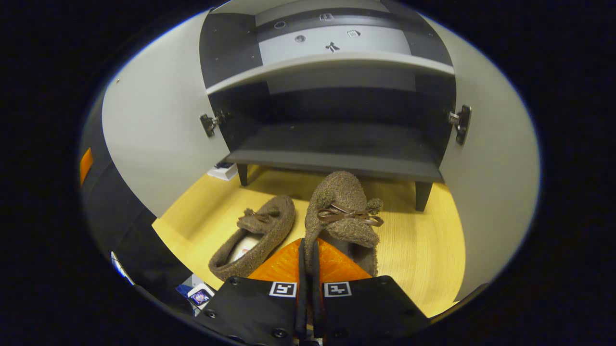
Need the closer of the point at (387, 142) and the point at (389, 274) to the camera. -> point at (389, 274)
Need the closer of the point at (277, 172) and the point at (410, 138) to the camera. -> point at (410, 138)
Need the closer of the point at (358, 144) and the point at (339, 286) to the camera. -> point at (339, 286)
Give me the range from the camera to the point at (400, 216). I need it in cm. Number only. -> 26.1
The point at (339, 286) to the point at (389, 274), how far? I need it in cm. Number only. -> 19.2
